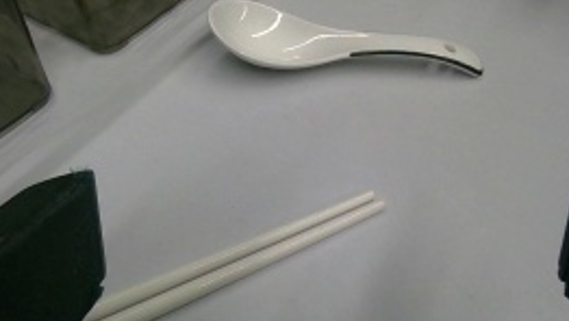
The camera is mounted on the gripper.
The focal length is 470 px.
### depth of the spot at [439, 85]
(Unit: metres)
Somewhere near 0.228 metres.

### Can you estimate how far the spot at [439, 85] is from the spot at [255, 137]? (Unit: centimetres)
I get 9.6 centimetres.

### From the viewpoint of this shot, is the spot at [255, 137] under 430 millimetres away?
yes

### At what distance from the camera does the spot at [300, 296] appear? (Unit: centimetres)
It's roughly 15.9 centimetres from the lens.

